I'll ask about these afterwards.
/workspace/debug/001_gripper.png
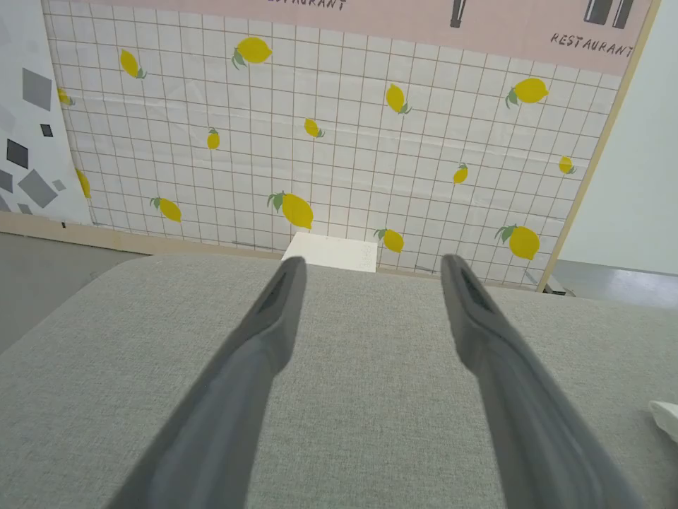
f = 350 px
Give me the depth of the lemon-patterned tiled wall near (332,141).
32.5 inches

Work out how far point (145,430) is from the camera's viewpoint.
8.8 inches

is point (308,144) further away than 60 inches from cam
no

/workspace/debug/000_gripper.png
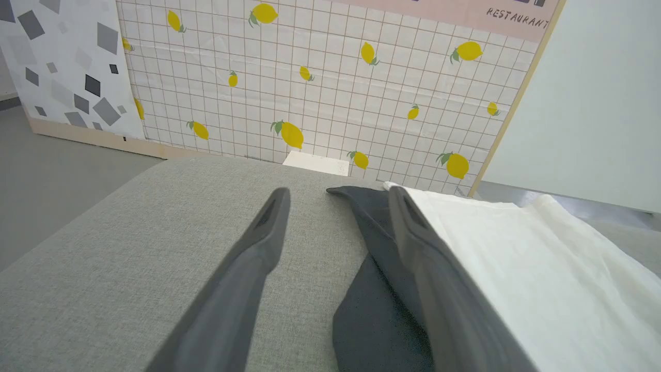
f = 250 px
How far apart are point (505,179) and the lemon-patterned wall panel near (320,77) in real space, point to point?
36.4 inches

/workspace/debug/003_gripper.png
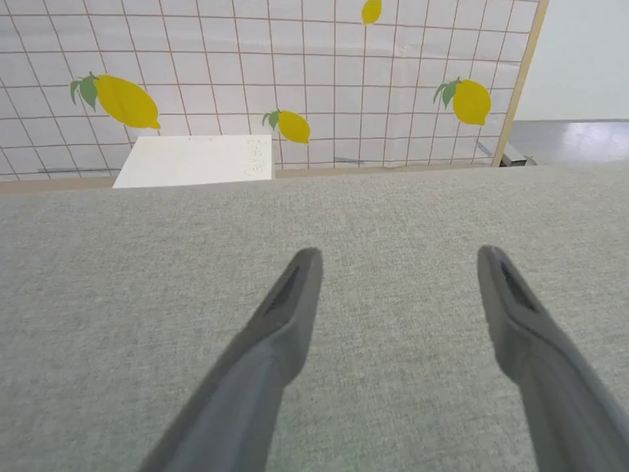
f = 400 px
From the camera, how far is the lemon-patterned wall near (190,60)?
26.3 inches

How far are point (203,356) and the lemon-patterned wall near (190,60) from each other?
24.6 inches

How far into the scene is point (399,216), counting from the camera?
8.7 inches

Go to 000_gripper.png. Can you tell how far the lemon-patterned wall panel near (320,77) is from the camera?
32.1 inches

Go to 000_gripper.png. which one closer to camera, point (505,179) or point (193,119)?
point (193,119)

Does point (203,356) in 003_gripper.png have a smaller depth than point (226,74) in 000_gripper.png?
yes

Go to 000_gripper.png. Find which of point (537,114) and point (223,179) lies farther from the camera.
point (537,114)

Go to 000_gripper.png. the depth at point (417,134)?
34.2 inches

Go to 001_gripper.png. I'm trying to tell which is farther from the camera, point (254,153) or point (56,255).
point (56,255)

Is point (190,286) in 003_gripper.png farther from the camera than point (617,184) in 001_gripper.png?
no

